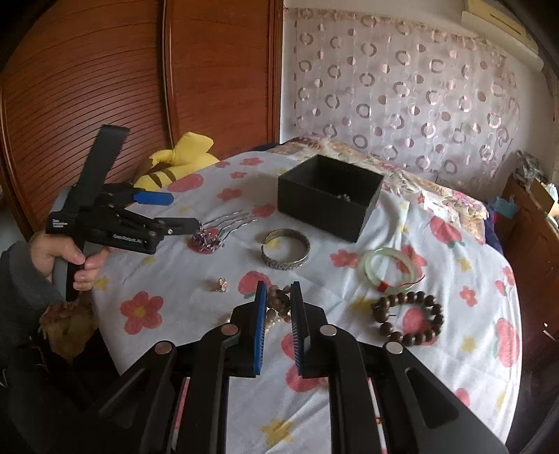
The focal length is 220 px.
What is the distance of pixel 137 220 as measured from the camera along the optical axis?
0.549ft

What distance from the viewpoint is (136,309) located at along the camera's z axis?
0.609 feet

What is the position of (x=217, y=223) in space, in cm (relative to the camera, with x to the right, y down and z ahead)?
(-8.7, -1.8, 30.0)

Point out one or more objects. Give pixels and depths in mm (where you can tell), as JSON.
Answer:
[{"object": "black box", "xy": [328, 199], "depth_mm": 258}, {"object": "jade bangle", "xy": [390, 270]}, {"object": "silver cuff", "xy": [287, 252], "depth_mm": 258}]

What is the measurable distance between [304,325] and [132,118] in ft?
2.96

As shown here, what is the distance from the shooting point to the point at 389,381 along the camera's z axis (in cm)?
5.3

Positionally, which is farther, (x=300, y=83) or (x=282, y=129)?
(x=282, y=129)

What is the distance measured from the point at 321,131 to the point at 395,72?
3.340 feet

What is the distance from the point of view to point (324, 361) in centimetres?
6.8

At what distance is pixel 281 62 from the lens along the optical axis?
1.71 m

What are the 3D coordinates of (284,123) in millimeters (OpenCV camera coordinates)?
(67, -1269, 2198)

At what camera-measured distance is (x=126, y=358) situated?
142 millimetres

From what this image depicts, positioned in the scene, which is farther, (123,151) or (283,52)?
(283,52)

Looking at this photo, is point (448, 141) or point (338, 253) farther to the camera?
point (448, 141)

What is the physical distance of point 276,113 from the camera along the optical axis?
128.6 cm

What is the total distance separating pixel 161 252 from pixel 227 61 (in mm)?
1028

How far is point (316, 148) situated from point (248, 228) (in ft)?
3.63

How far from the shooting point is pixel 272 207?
1.084 feet
